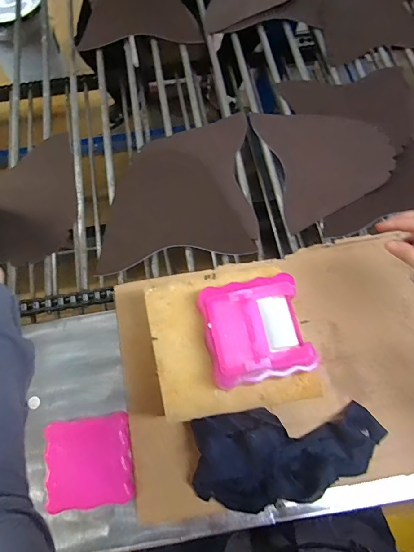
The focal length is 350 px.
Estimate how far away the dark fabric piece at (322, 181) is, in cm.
64.2
